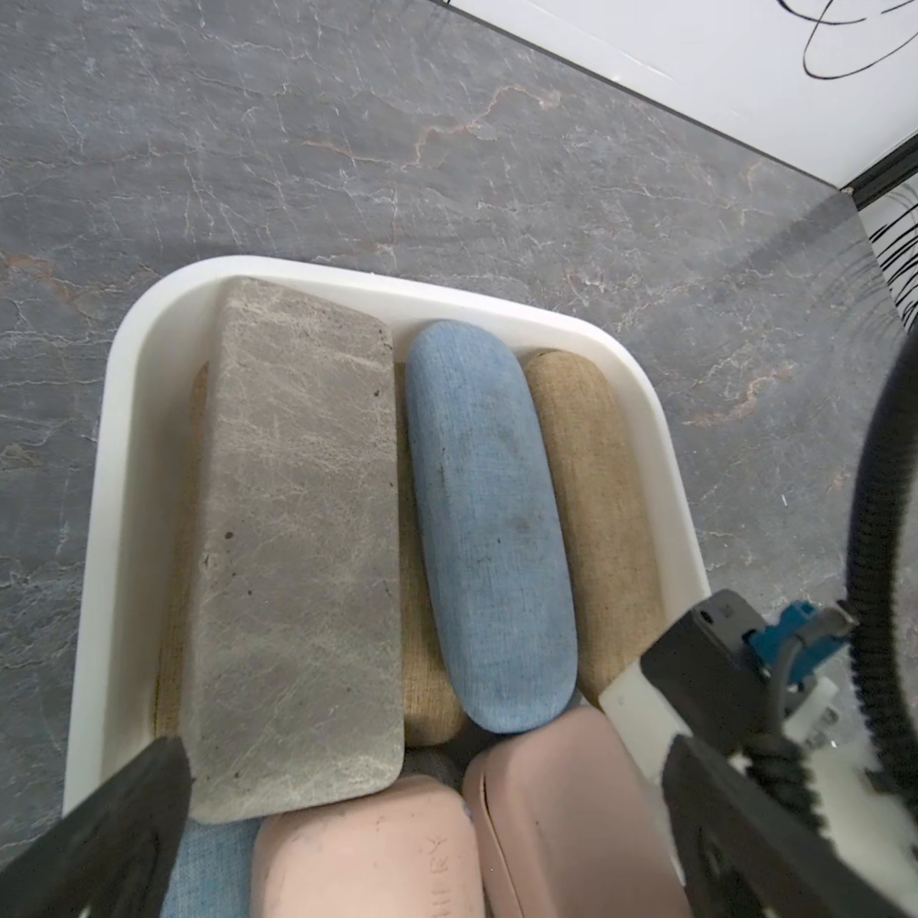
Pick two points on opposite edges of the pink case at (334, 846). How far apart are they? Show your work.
Actual size ≈ 6.8 cm
Opposite edges: (255, 846), (476, 846)
Size in pixels = 476 − 255 = 221 px
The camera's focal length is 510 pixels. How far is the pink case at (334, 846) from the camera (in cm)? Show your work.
Depth = focal length × actual size ÷ size in pixels = 510 × 6.8 ÷ 221 = 15.7 cm
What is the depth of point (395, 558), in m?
0.182
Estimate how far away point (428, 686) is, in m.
0.200
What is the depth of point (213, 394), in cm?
16.9
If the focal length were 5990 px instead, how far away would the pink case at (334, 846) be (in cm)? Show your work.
Depth = focal length × actual size ÷ size in pixels = 5990 × 6.8 ÷ 221 = 184.3 cm
